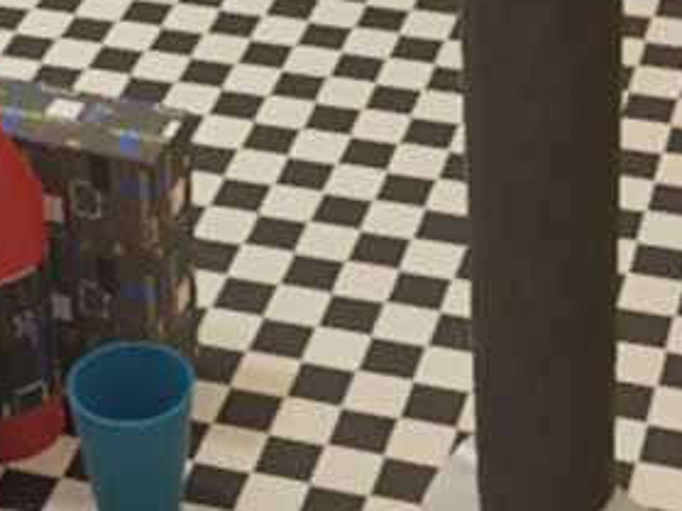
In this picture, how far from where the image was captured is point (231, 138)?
1782 millimetres

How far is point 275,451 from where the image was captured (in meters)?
1.492

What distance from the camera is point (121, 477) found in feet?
4.569

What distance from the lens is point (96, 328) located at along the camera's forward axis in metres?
1.490

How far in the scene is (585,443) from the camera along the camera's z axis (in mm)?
1159
